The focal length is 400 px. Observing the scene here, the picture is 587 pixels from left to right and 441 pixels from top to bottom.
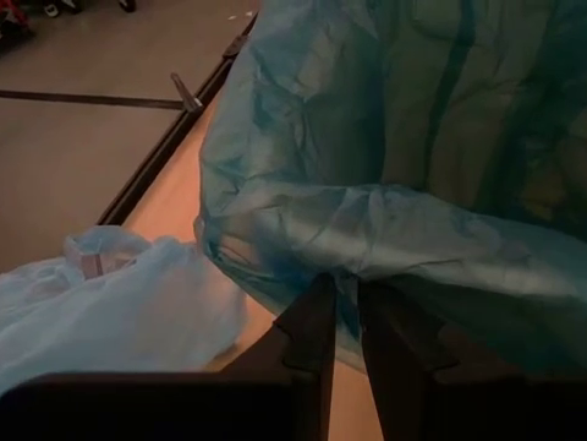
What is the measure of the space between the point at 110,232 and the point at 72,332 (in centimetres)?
17.9

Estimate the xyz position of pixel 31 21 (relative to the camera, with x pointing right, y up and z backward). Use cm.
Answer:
(-231.6, 175.7, -360.3)

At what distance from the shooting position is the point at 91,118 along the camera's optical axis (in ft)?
8.028

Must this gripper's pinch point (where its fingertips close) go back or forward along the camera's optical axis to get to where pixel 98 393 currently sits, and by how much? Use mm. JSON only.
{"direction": "back", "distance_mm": 73}

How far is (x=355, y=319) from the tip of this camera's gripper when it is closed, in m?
0.008

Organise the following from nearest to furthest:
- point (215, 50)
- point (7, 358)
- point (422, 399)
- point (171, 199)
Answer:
point (422, 399)
point (7, 358)
point (171, 199)
point (215, 50)

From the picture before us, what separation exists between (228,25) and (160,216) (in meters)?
2.576

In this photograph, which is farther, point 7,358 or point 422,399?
point 7,358

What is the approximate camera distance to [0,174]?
2.309m

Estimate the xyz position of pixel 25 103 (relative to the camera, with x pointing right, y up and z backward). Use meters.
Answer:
(-1.809, 0.788, -2.748)

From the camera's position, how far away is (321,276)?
0.342 ft

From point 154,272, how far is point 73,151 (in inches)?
91.54

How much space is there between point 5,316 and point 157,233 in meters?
0.247

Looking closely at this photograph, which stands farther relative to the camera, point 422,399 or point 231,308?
point 231,308

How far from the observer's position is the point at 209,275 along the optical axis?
0.322 meters

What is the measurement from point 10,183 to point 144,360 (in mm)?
2433

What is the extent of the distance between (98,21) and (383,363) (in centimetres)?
392.5

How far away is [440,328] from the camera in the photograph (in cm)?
7.2

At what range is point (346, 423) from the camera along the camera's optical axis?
1.076ft

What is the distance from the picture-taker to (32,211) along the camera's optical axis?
2.045 metres

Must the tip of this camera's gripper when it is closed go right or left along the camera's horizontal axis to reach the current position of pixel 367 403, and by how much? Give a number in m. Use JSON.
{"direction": "right", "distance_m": 0.048}

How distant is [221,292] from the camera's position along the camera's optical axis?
338mm

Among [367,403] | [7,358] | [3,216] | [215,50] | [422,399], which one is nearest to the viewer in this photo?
[422,399]

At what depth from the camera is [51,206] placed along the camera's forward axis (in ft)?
6.654

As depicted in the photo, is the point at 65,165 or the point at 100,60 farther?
the point at 100,60

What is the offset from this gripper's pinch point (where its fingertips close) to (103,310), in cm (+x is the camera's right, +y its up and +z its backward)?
(-14.3, -4.0, -16.1)

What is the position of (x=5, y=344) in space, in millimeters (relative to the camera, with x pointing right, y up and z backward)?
(-186, -80, -262)
